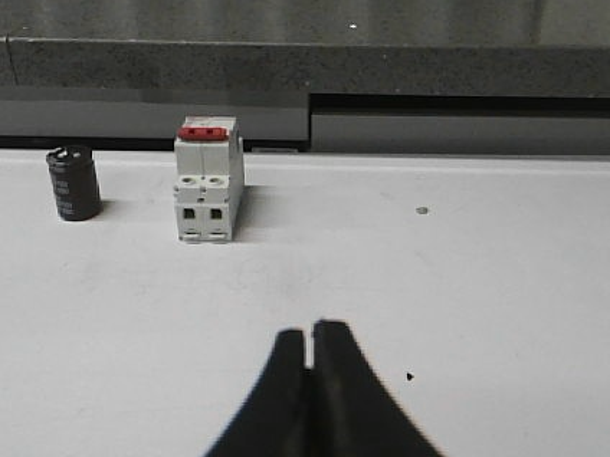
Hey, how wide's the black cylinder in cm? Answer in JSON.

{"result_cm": 2.8}

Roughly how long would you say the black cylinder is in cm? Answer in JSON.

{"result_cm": 5.1}

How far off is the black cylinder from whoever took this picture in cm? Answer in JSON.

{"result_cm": 47.6}

